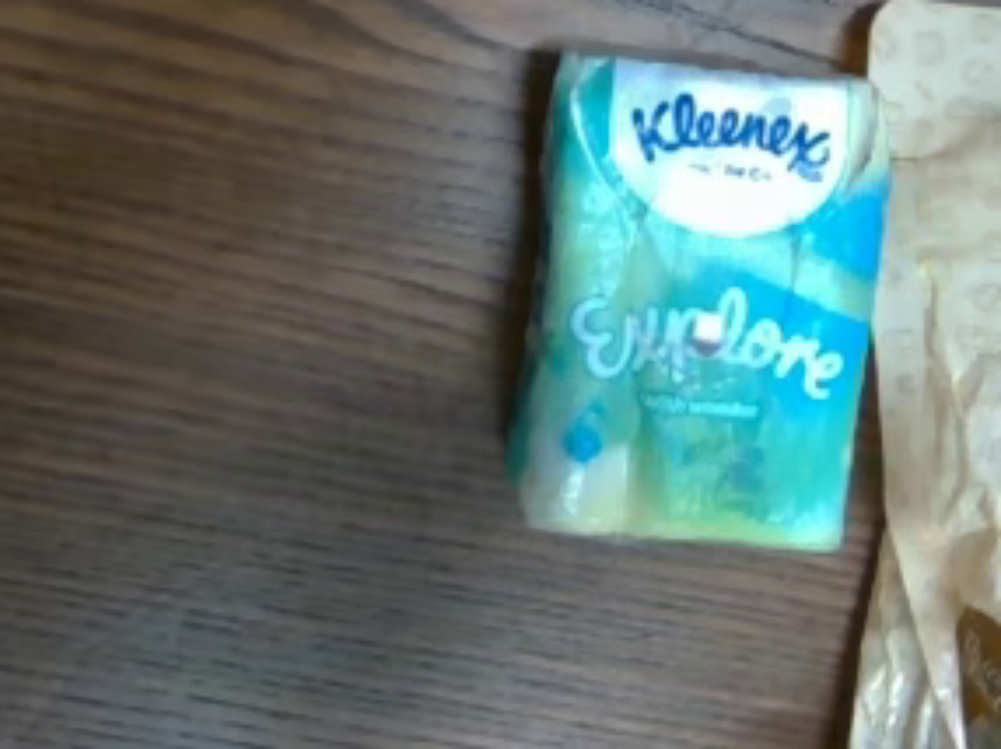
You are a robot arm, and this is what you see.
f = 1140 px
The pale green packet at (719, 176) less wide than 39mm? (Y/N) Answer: N
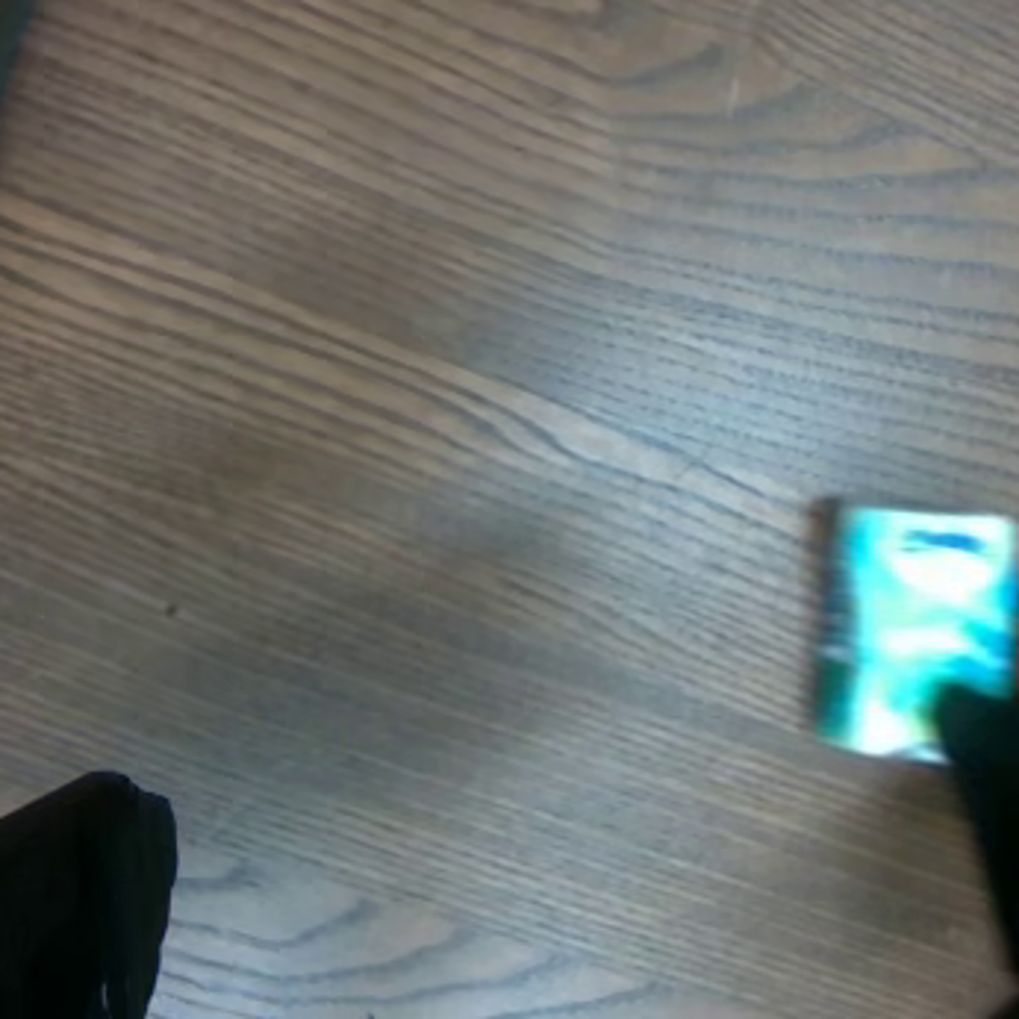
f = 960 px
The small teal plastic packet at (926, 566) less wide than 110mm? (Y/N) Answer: Y
